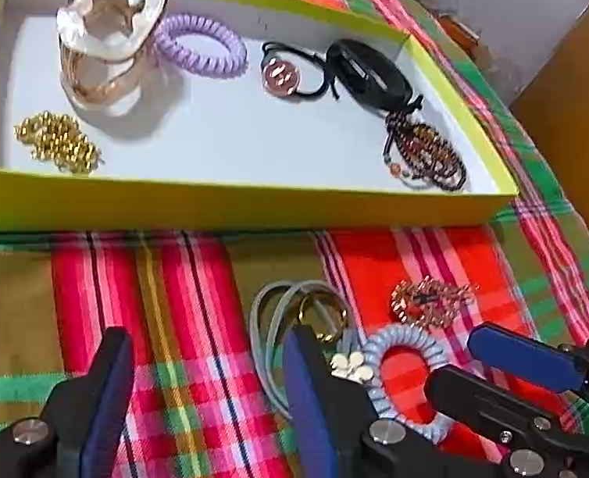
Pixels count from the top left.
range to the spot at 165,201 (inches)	6
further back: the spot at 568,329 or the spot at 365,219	spot at 568,329
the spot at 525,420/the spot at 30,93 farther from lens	spot at 30,93
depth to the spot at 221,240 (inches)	7
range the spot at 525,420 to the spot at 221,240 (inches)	5
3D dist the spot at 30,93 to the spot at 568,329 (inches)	13
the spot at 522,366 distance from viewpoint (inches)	8
